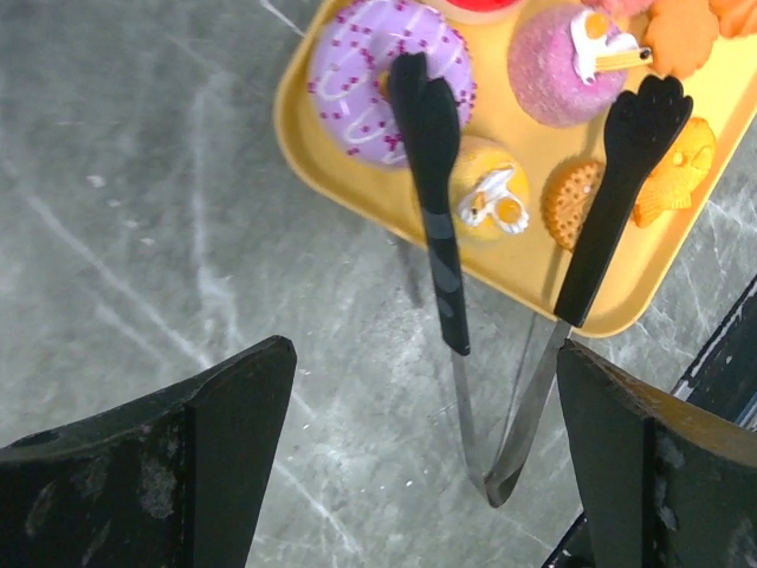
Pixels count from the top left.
> Suppose a camera move to centre the yellow tray at <519, 265> is too small. Which side of centre will the yellow tray at <519, 265> still be on, left or right?
Right
> Which half of the frame is the better place to drop a tool that must not touch the part of the yellow tray at <519, 265>, right or left?
Left
